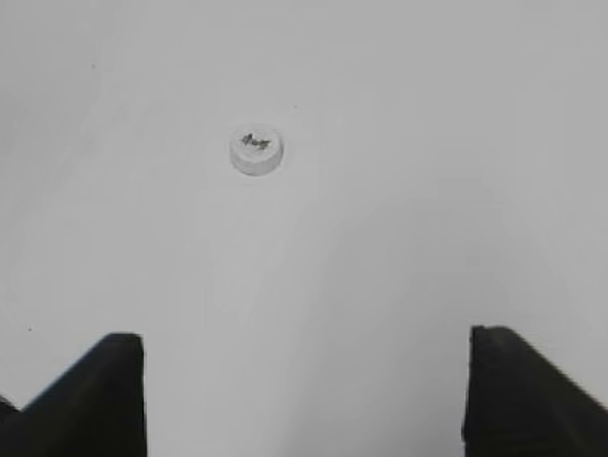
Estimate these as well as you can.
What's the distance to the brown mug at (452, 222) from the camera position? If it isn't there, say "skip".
skip
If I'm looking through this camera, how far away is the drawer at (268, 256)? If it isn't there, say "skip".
skip
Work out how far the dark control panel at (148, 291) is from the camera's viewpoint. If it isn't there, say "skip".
skip
